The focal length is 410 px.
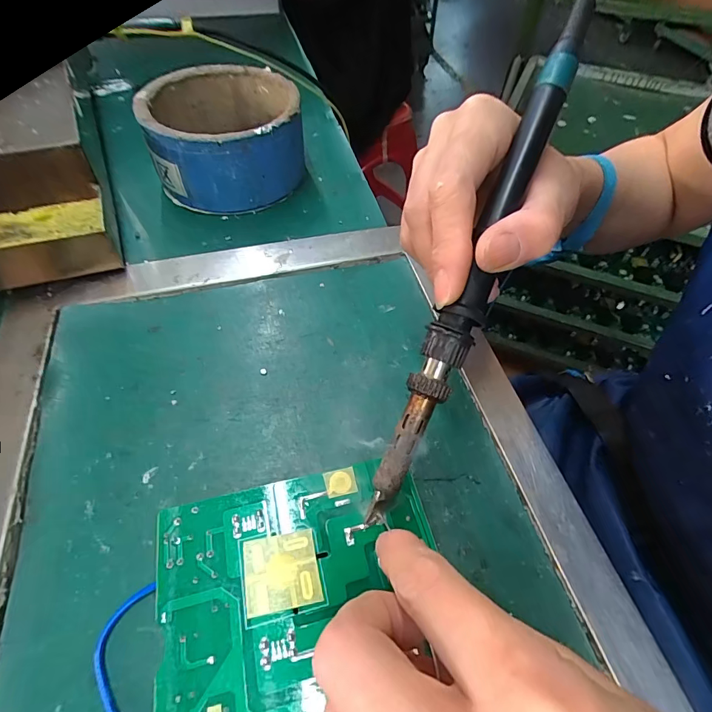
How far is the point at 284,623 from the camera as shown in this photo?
0.512 feet

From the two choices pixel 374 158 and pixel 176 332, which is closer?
pixel 176 332

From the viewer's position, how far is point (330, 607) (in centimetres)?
15.9

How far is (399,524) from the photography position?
179 millimetres

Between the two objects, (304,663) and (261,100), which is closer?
(304,663)

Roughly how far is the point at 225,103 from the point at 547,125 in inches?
12.57

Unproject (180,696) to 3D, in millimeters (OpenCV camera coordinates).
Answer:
(-62, 119, 143)

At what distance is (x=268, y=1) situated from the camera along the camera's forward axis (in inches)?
21.48

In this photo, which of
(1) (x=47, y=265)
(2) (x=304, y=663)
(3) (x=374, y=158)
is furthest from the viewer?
(3) (x=374, y=158)

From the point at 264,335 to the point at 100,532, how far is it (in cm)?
13.6

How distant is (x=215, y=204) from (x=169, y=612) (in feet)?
0.895

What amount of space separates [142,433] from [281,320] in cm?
10.5

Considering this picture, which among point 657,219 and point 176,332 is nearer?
point 176,332

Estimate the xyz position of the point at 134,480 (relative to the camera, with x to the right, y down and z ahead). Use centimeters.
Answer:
(-11.4, 6.4, 21.0)

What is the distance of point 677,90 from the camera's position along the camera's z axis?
0.910 metres

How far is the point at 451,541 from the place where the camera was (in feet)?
0.642

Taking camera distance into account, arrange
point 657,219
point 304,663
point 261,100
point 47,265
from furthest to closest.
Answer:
point 261,100
point 657,219
point 47,265
point 304,663

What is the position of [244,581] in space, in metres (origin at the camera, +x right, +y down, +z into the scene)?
(-0.045, 0.090, 0.163)

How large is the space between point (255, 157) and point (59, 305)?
0.549ft

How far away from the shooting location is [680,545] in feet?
0.745

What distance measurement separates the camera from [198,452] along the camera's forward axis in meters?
0.219

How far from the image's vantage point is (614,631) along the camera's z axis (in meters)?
0.171
